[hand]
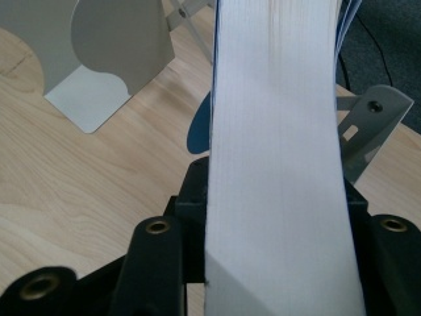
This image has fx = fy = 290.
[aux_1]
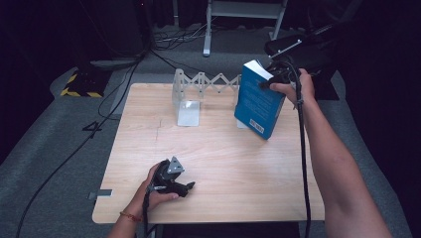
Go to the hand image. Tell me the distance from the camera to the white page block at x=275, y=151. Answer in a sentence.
The scene depth at the white page block at x=275, y=151 is 7.5 cm.
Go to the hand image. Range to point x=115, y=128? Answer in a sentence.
Point x=115, y=128 has a depth from the camera of 35.7 cm.
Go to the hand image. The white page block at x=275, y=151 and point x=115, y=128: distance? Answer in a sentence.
From the white page block at x=275, y=151 to point x=115, y=128 it is 31.3 cm.
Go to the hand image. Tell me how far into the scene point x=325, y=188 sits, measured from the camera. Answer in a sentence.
Point x=325, y=188 lies at roughly 7.1 cm from the camera.
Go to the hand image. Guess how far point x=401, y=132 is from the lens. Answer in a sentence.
The distance from the camera to point x=401, y=132 is 33.1 cm.
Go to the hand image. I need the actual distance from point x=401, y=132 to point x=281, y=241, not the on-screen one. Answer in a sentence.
The Euclidean distance from point x=401, y=132 to point x=281, y=241 measures 34.6 cm.
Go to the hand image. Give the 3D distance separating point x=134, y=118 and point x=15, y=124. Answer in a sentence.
The direct distance between point x=134, y=118 and point x=15, y=124 works out to 14.5 cm.
